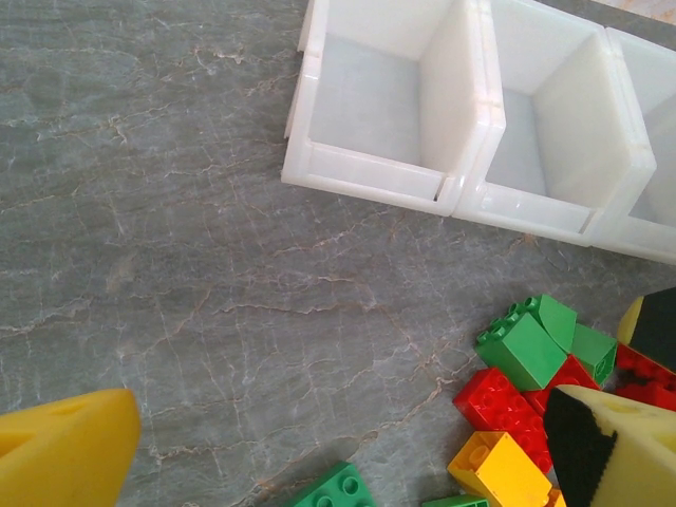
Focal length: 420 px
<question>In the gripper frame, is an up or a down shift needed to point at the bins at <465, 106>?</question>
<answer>It's up.</answer>
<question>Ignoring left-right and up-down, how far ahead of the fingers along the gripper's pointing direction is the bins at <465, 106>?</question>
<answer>Something like 0.224 m.</answer>
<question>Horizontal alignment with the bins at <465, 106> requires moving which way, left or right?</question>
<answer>Right.</answer>
